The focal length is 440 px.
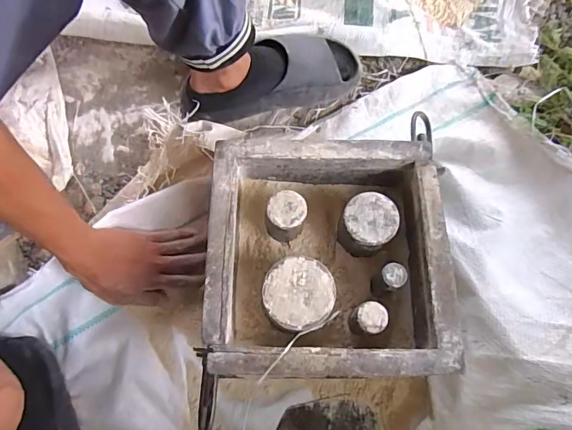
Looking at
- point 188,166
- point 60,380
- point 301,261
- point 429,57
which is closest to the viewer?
point 301,261

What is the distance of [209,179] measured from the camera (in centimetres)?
56.5

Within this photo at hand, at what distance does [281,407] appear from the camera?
0.515 m

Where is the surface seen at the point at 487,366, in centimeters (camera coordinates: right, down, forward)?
(21.0, 15.7, 45.9)

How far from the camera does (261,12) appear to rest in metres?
0.682

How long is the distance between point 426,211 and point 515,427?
22.8 cm

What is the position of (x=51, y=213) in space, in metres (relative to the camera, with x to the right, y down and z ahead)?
(-0.212, -0.002, 0.399)

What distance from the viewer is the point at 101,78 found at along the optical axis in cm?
65.2

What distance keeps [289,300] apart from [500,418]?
24.3cm

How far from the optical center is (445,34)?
0.704m

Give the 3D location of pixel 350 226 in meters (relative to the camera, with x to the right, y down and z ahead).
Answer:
(0.068, 0.013, 0.466)

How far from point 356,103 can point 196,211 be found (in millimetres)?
277

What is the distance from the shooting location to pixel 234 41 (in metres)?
0.470

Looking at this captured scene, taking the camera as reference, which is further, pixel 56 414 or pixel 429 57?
pixel 429 57

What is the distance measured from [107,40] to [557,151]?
2.057 ft

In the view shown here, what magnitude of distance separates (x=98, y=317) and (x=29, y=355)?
79 mm

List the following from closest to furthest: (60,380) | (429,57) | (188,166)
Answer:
1. (60,380)
2. (188,166)
3. (429,57)

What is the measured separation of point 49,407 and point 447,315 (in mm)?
426

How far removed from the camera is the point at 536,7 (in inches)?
28.31

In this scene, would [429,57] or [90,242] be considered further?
[429,57]

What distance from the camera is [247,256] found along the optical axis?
1.707 ft

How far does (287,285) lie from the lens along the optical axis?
446mm

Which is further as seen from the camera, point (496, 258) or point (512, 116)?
point (512, 116)
